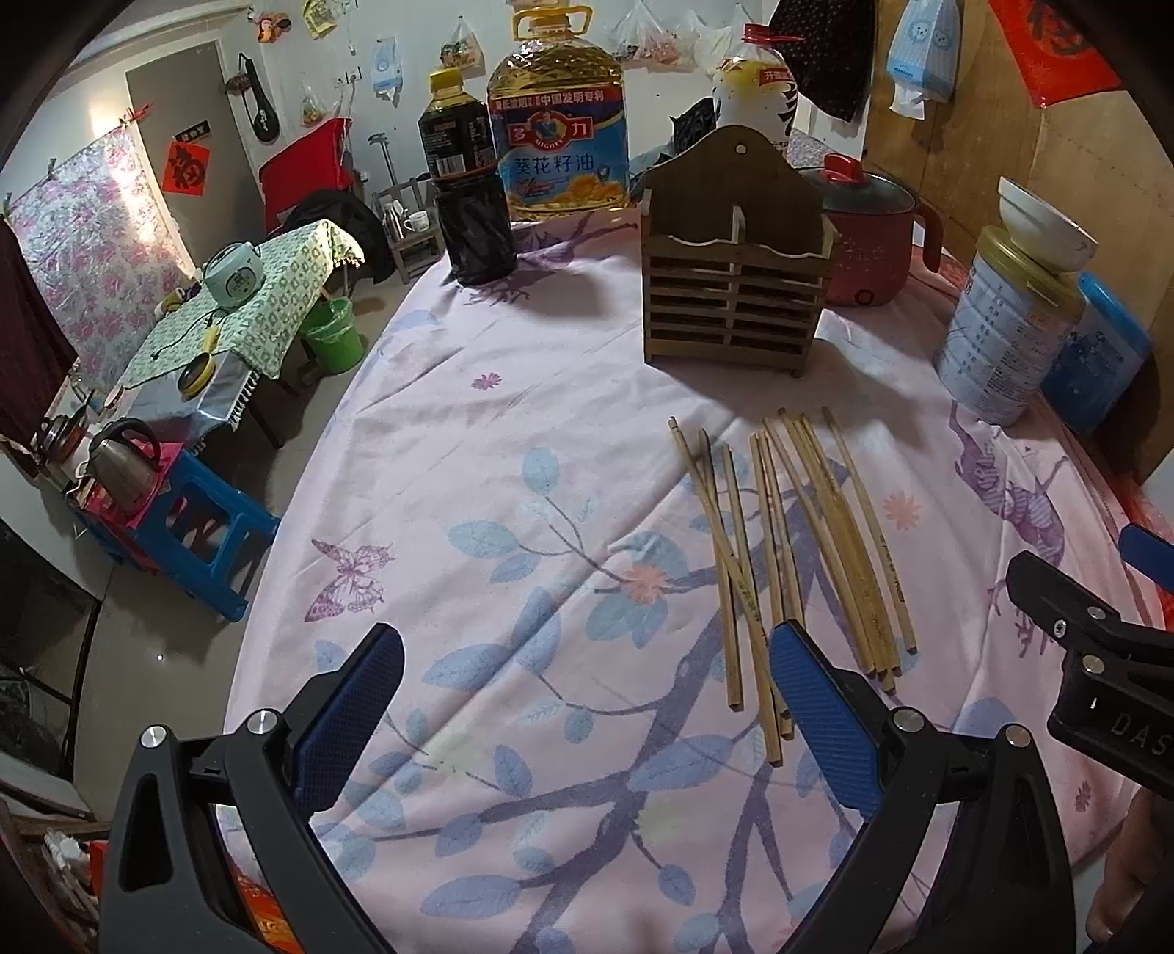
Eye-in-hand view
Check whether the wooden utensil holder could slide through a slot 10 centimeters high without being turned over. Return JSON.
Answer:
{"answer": false}
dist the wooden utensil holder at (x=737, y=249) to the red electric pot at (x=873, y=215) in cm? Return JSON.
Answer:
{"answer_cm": 18.7}
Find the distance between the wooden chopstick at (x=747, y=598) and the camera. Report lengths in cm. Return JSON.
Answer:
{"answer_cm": 25.3}
